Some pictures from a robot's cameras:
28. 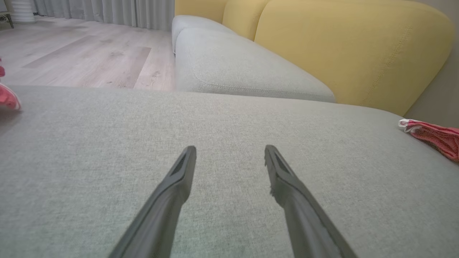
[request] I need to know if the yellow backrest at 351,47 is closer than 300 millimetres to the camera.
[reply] No
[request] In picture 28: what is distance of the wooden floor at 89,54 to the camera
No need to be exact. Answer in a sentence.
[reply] The wooden floor at 89,54 sits about 1428 millimetres away.
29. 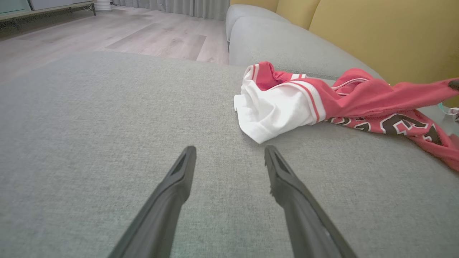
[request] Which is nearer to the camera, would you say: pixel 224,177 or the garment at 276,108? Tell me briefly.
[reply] Looks like pixel 224,177.
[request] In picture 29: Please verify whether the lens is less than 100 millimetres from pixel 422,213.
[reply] No
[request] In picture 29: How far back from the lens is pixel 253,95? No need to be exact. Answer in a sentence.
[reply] The depth is 203 millimetres.
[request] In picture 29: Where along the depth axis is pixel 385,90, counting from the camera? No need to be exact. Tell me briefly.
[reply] 223 millimetres.
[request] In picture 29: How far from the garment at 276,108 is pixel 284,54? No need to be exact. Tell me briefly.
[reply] Around 509 millimetres, point to point.
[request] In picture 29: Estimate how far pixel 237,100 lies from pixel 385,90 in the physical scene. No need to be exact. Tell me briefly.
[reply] Just about 197 millimetres.
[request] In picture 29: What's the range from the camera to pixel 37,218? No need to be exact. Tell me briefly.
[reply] Somewhere near 114 millimetres.
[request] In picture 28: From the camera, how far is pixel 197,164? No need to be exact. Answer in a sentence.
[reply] It's 166 millimetres away.
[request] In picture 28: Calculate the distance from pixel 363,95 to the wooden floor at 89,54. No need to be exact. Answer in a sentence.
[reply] That's roughly 1938 millimetres.
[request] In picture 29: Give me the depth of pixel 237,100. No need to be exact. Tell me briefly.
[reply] Estimated at 228 millimetres.
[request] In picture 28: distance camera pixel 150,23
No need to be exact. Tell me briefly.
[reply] Roughly 2899 millimetres.
